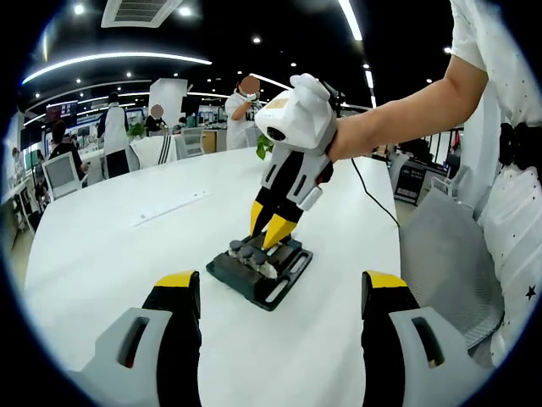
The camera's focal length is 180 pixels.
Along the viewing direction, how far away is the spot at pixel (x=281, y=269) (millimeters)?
277 millimeters

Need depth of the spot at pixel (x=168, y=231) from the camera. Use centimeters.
35.4 centimeters

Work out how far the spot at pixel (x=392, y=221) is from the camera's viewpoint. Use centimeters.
47.6 centimeters

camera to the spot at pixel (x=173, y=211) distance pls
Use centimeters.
43.9 centimeters

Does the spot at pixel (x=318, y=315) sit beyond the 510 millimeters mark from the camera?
No

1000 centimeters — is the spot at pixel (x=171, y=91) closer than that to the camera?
Yes

